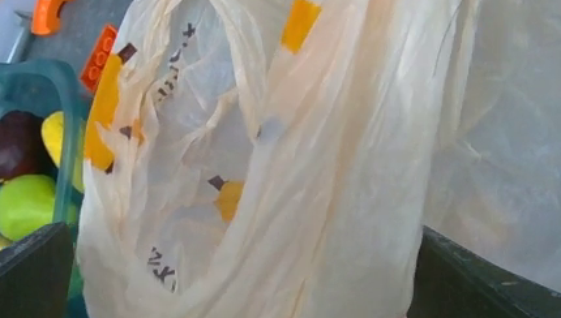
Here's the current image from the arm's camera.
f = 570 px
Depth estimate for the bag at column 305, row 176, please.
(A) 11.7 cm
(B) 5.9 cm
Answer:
(A) 11.7 cm
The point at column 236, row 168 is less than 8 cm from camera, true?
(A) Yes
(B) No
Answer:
(B) No
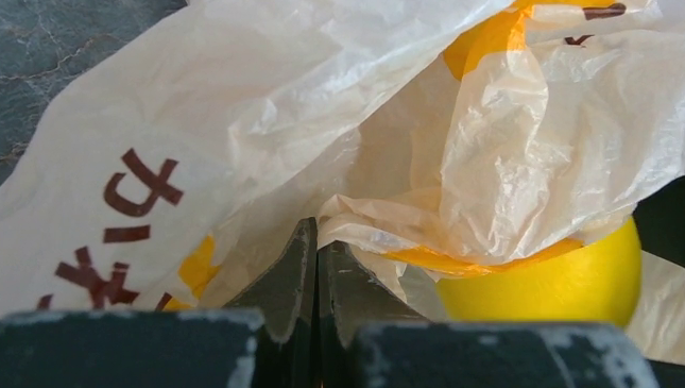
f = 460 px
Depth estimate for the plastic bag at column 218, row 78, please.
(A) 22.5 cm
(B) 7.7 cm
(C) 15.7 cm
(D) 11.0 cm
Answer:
(D) 11.0 cm
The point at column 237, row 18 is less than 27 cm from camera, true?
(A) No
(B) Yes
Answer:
(B) Yes
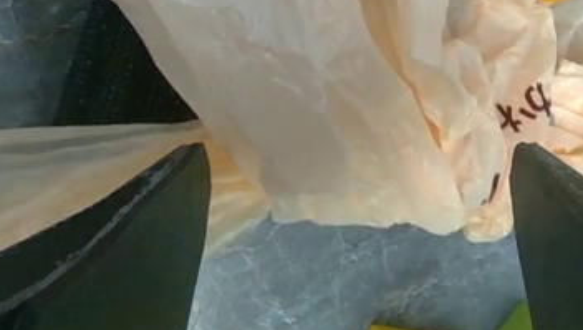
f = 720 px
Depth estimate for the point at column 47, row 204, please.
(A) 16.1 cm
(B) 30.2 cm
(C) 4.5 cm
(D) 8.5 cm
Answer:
(A) 16.1 cm
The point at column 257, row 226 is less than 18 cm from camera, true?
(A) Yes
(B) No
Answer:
(B) No
